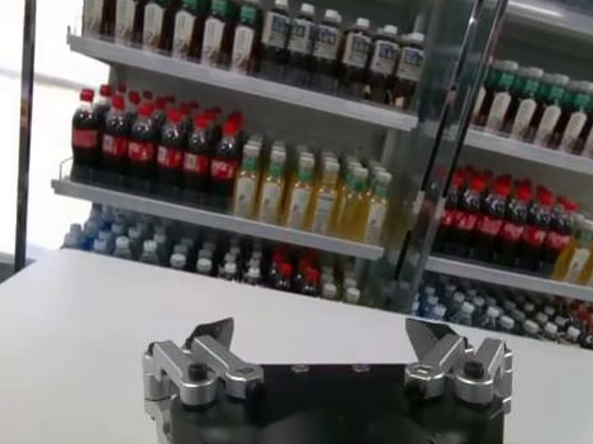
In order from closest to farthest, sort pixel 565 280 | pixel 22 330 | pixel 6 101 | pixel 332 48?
1. pixel 22 330
2. pixel 332 48
3. pixel 565 280
4. pixel 6 101

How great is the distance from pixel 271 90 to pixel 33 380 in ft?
2.754

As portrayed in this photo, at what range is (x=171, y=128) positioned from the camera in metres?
1.062

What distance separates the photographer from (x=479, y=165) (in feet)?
4.676

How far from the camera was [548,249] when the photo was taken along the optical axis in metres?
1.199

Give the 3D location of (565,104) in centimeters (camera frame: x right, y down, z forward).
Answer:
(73.7, -32.2, 113.7)

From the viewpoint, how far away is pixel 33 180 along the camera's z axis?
1668mm

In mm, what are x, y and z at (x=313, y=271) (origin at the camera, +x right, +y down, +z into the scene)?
(48, 138, 1170)

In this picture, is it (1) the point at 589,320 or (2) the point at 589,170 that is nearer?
(2) the point at 589,170

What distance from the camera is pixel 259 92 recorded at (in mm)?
1036

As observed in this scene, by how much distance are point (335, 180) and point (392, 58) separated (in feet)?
1.121

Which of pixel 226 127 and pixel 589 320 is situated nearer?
pixel 226 127

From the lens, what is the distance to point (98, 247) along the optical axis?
3.690ft

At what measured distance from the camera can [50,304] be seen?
0.454m

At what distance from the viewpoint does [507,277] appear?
1182 millimetres

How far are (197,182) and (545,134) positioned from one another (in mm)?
955

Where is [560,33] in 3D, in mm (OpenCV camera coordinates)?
(703, -501, 1106)

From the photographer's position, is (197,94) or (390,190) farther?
(197,94)

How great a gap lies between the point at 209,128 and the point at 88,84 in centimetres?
74.2

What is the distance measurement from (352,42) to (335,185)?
0.364 metres

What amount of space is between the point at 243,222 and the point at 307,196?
18.0 cm

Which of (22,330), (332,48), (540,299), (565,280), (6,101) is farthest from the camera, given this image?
(6,101)

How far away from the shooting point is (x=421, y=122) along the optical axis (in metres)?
1.068
